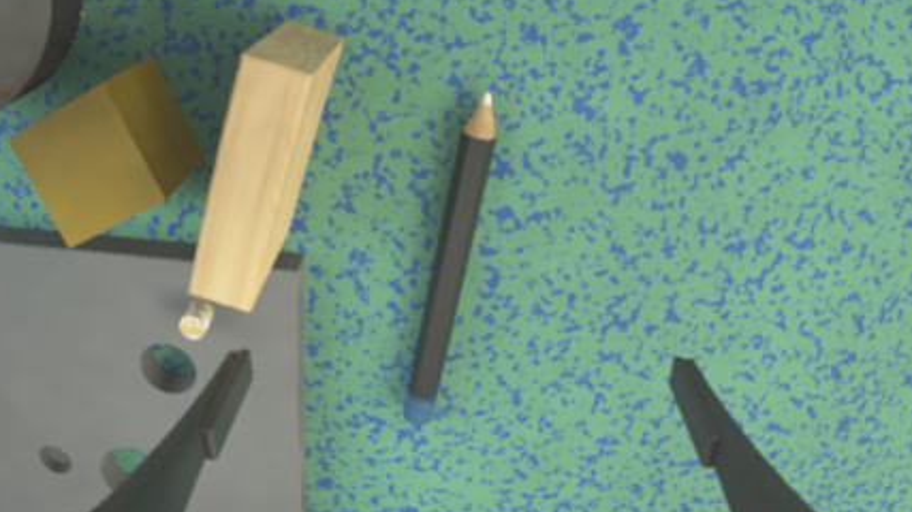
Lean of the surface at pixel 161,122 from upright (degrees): 0 degrees
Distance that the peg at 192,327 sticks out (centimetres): 0.9 cm
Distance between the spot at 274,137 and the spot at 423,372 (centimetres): 9.7 cm
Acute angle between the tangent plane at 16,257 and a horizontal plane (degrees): 1 degree
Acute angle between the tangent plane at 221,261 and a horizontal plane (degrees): 0 degrees
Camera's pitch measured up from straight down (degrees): 26 degrees
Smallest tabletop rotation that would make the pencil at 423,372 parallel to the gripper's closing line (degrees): 79 degrees
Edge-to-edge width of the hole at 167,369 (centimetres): 1.9 cm
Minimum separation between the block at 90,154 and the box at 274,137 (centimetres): 1.3 cm
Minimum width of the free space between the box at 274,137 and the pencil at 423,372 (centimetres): 3.7 cm
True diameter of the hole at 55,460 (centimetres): 1.3 cm
